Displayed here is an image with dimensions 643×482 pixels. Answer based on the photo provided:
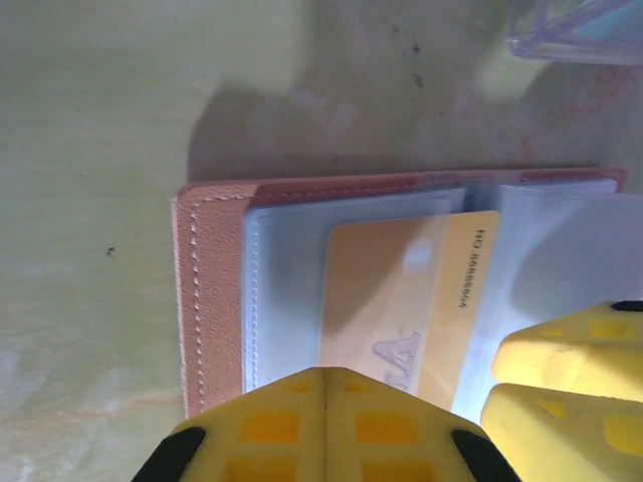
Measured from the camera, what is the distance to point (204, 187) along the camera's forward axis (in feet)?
0.26

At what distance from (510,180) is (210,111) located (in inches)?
3.61

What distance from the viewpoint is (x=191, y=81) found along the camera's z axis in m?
0.07

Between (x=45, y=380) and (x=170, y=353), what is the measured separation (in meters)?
0.02

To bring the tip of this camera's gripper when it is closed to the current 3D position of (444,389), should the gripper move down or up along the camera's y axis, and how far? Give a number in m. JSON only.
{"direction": "down", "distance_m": 0.021}

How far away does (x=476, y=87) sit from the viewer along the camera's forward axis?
0.10m

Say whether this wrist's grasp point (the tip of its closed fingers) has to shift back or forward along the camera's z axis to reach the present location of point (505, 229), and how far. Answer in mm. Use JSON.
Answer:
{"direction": "forward", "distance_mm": 31}

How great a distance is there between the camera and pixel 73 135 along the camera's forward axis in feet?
0.22

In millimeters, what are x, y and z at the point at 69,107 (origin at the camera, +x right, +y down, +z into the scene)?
(-42, -22, 65)

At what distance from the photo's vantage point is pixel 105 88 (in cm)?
6.7

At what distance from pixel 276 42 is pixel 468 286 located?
90 mm

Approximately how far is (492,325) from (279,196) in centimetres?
9.2

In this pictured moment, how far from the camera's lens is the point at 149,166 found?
0.243 feet

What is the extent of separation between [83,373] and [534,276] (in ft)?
0.45

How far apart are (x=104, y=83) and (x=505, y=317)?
0.13 meters

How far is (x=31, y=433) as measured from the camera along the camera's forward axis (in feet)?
0.27

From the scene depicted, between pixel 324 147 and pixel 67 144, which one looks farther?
pixel 324 147

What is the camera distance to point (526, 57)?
0.11m

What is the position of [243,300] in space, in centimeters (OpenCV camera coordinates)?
(-1.8, 1.4, 9.0)

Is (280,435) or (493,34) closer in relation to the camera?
(280,435)

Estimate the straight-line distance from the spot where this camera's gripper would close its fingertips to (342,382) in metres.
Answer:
0.01

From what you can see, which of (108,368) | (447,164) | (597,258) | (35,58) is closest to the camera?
(35,58)

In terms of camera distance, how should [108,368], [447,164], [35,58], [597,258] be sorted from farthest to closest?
1. [597,258]
2. [447,164]
3. [108,368]
4. [35,58]

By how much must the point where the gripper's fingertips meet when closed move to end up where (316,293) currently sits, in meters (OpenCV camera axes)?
(-0.002, -0.017, 0.002)

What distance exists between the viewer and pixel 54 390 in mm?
81

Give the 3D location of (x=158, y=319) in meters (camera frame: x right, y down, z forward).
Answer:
(-0.036, 0.017, 0.086)

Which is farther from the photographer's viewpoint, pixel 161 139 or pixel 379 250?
pixel 379 250
